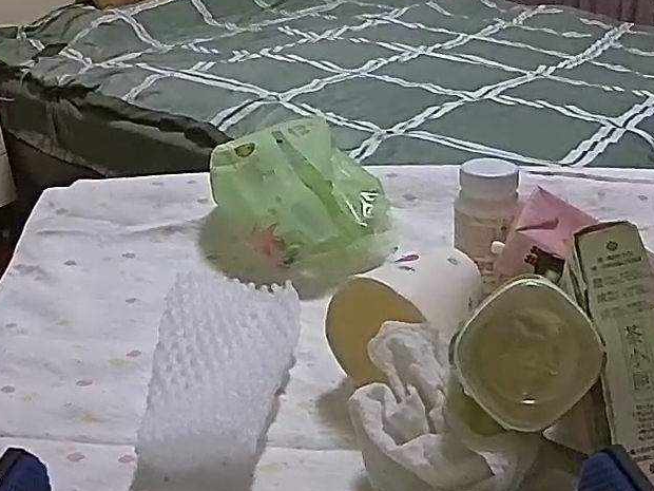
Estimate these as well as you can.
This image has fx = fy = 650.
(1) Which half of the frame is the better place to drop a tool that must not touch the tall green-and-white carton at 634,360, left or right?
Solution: left
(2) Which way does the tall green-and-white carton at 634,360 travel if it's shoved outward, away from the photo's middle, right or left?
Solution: right
